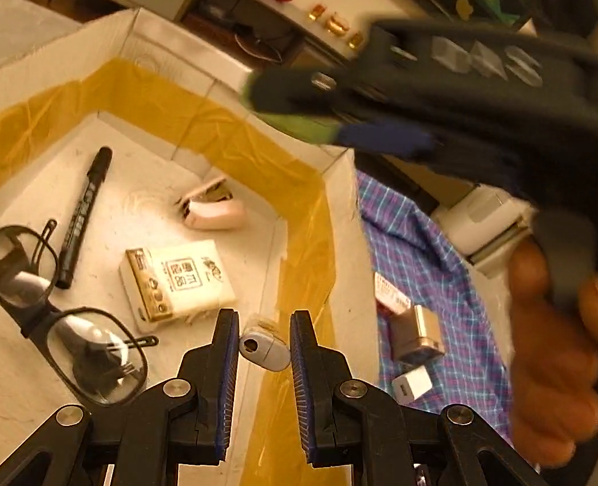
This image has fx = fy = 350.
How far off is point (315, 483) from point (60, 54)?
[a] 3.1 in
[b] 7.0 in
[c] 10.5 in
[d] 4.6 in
c
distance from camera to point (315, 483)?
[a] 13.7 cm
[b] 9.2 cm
a
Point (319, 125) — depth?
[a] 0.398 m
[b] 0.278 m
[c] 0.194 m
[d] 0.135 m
d
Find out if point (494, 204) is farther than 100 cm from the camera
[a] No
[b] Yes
b
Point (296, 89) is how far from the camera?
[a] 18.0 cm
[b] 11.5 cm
b
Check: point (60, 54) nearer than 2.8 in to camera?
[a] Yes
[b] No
b
